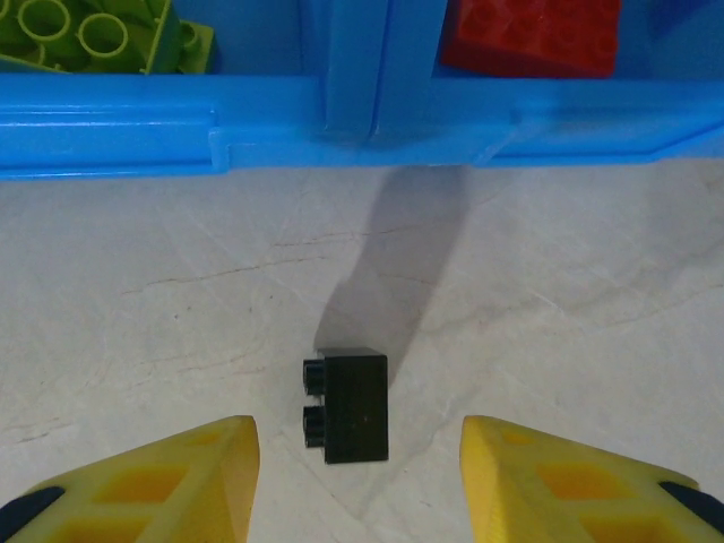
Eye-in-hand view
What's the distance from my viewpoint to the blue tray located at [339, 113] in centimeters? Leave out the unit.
11.0
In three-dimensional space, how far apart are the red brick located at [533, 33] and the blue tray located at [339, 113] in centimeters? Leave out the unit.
10.3
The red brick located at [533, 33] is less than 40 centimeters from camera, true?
Yes.
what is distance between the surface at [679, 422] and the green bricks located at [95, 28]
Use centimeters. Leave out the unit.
25.5
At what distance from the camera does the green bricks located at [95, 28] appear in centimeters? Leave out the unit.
12.7
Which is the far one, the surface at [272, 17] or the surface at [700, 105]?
surface at [272, 17]
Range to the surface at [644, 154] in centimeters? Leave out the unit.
16.3
